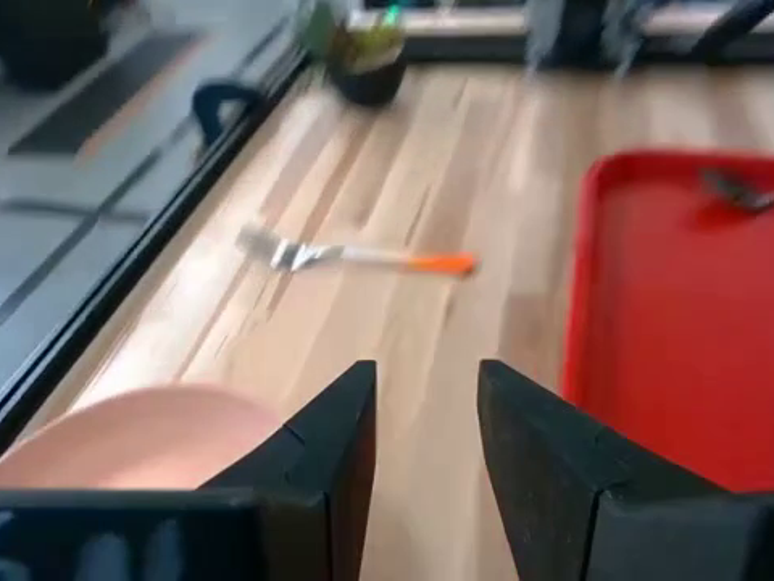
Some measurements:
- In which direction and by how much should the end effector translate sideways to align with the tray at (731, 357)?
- For the tray at (731, 357): 8.7 inches right.
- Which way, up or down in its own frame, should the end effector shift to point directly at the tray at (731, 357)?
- Move down.
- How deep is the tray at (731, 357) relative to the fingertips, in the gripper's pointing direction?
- It's 8.5 inches.
